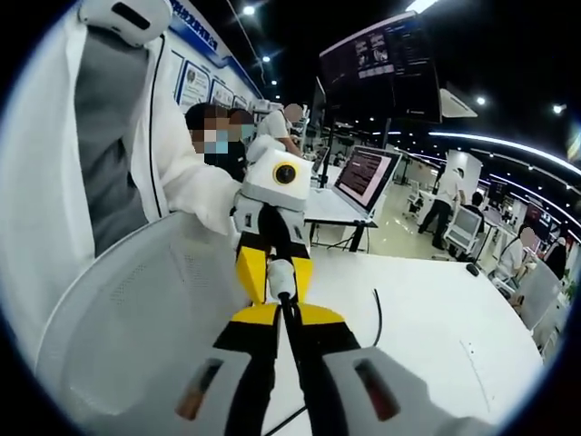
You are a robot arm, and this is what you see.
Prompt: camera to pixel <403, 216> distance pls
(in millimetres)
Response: 4103 millimetres

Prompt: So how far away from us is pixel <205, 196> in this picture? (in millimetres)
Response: 266 millimetres

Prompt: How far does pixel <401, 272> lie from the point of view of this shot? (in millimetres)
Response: 605 millimetres

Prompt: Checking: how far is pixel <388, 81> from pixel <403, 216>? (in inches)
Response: 174.2 inches

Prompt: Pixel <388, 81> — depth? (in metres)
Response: 0.431 metres

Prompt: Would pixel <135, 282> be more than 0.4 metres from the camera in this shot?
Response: nope

